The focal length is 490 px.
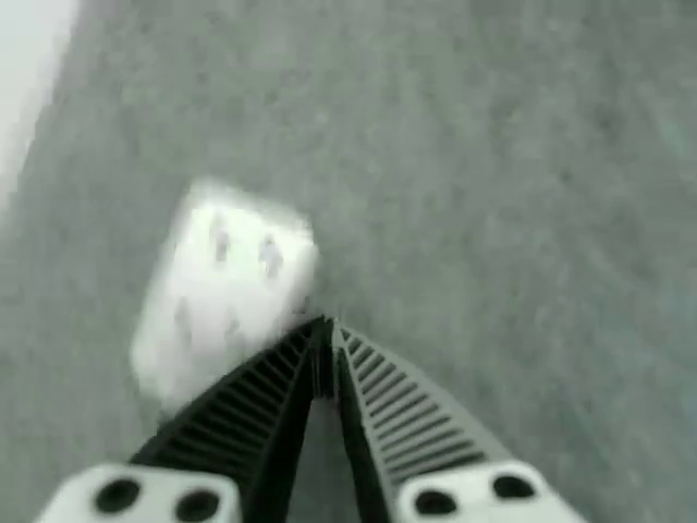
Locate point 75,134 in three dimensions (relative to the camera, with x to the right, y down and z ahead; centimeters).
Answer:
(-9.0, -4.2, 16.3)

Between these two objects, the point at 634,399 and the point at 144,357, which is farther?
the point at 144,357

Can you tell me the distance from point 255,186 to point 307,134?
0.065 feet

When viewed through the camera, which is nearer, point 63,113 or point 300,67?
point 300,67

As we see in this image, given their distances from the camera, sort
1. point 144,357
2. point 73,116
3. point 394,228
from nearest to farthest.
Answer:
point 394,228, point 144,357, point 73,116

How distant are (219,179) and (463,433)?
90 millimetres

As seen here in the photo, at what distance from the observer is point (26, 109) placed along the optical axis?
0.175 meters

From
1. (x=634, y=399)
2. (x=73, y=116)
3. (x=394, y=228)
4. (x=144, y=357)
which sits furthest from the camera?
(x=73, y=116)

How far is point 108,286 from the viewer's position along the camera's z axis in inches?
6.04

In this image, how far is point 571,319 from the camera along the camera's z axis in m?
0.095

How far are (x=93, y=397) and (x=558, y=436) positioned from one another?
0.134 meters

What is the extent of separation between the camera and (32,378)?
0.554 feet

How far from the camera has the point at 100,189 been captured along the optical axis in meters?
0.156

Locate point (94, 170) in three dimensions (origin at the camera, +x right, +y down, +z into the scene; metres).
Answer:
(-0.081, -0.029, 0.158)

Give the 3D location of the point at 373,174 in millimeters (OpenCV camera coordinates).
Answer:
(6, -20, 114)

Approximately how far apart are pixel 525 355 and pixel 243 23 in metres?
0.110

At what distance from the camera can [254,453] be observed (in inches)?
3.44

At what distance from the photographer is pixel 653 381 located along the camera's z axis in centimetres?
8.8

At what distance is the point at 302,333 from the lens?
4.69 inches

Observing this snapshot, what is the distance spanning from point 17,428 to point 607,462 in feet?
0.600

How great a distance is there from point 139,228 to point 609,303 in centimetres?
12.6

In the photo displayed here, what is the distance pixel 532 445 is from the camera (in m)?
0.097

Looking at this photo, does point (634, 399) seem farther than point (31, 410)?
No
